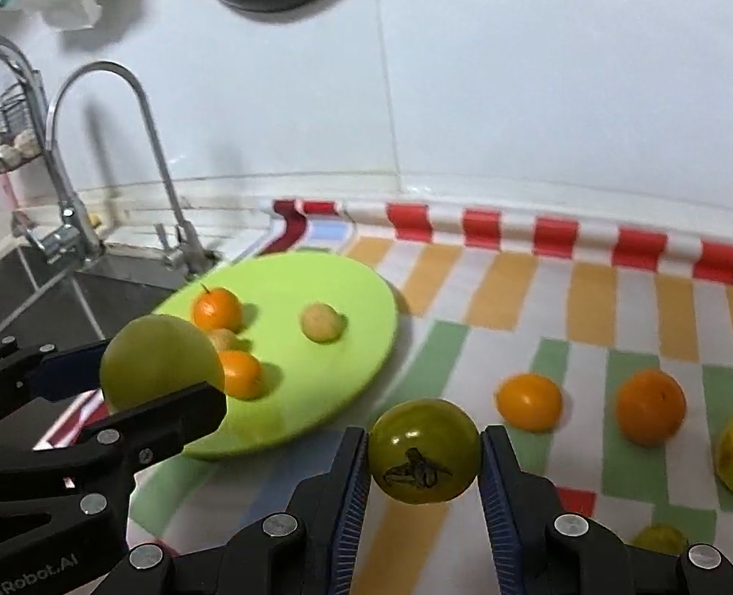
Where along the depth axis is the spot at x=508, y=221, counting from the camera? Approx. 37.4 cm.
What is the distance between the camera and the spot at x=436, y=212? Approx. 40.2 cm.
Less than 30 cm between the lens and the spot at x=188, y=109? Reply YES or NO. NO.
